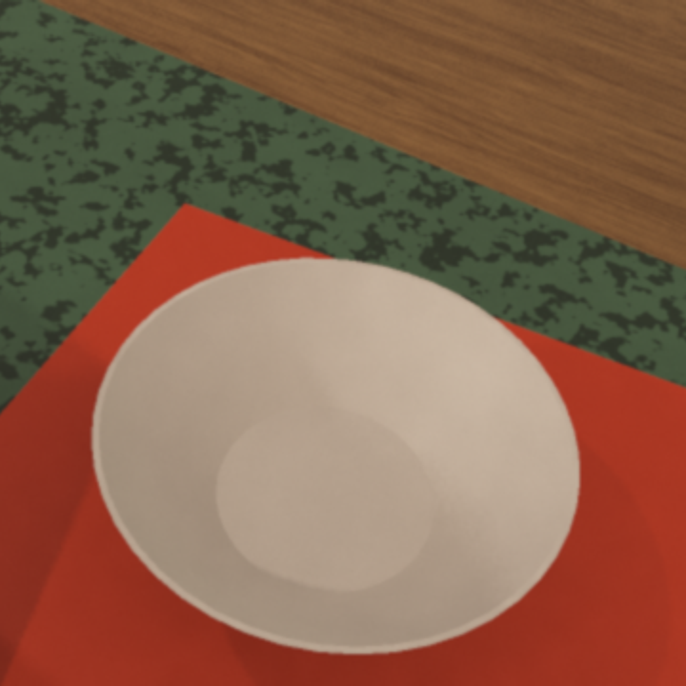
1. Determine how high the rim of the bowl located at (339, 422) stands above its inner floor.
About 3.3 centimeters
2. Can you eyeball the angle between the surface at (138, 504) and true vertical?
About 42°
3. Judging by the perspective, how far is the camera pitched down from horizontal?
About 47°
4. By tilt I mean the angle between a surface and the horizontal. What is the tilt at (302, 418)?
About 1°
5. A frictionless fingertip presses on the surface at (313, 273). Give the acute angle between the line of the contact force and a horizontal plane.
About 40°
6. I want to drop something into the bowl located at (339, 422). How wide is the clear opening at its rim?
About 12.4 centimeters
